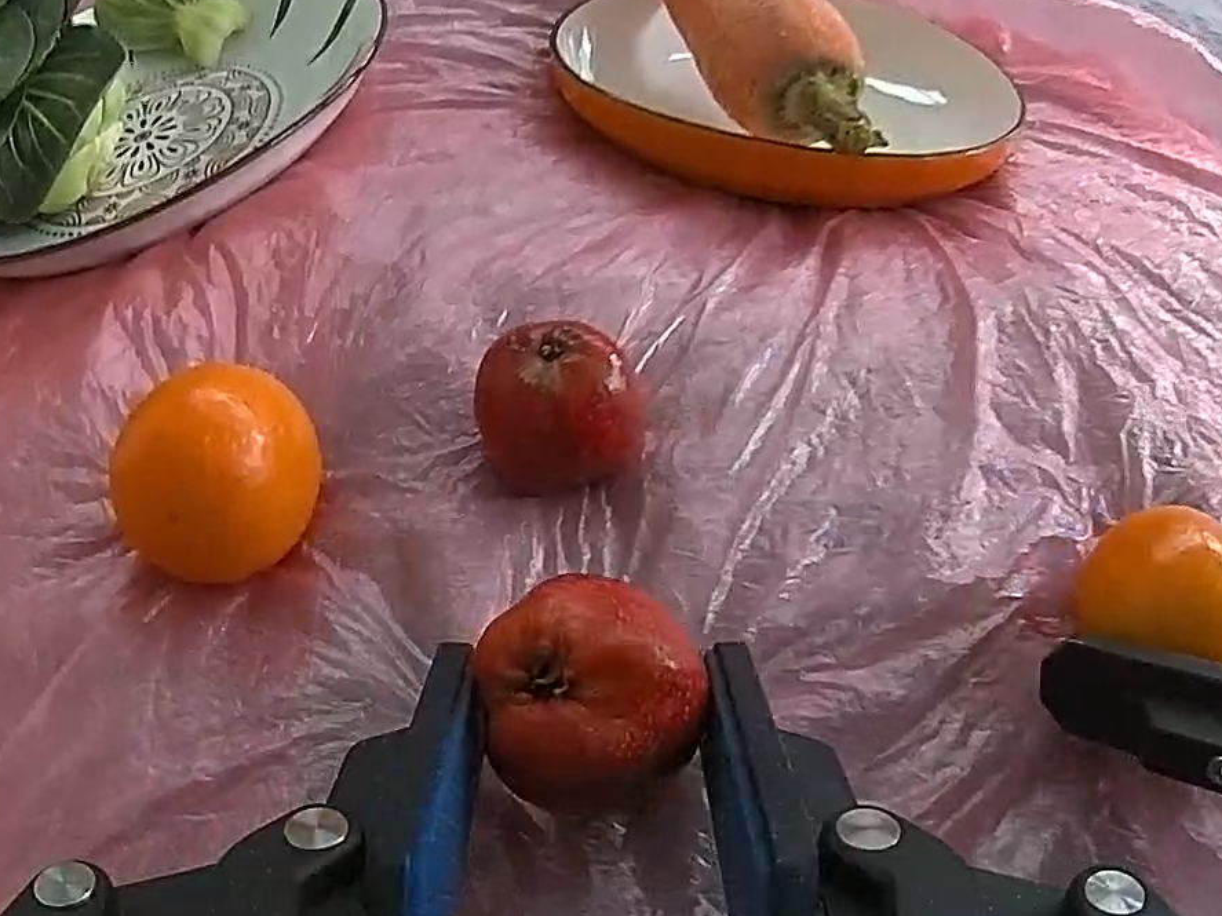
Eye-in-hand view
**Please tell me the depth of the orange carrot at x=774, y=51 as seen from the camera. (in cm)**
22 centimetres

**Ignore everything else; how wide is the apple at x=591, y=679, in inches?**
1 inch

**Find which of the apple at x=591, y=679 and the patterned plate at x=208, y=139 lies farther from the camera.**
The patterned plate

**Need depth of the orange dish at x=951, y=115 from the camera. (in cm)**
26 centimetres

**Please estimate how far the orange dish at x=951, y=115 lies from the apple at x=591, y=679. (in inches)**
10 inches

